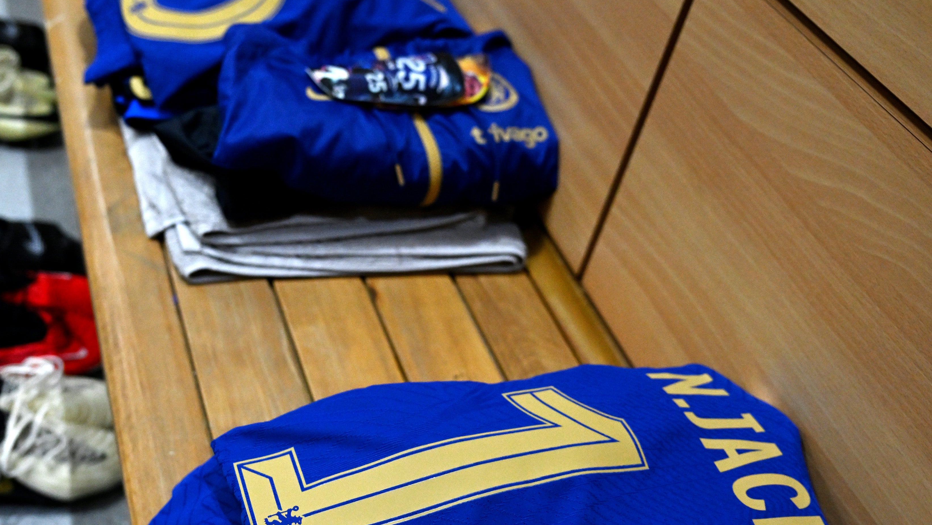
In this picture, how far from the camera is the folded grey garment at 306,234? Measure in feet.
=> 4.0 ft
